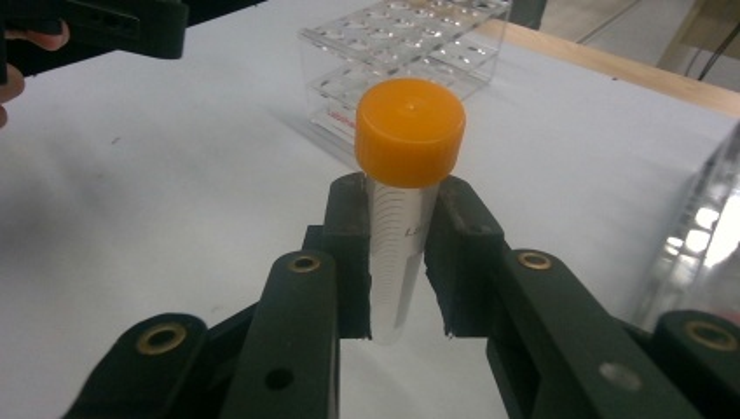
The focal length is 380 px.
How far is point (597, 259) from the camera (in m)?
0.221
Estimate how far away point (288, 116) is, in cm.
31.6
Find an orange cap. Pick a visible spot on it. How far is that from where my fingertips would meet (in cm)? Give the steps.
Where the fingertips would meet: at (399, 231), depth ≈ 11.2 cm
Orange cap: at (409, 109), depth ≈ 6.9 cm
Ahead = object depth − fingertip depth = 6.9 − 11.2 = -4.3 cm
Right of the fingertips ≈ -0.2 cm
Down from the fingertips ≈ -2.5 cm
Distance = √(ahead² + right² + down²) = √((-4.3)² + (-0.2)² + (-2.5)²) = 5.0 cm
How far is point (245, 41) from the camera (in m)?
0.411
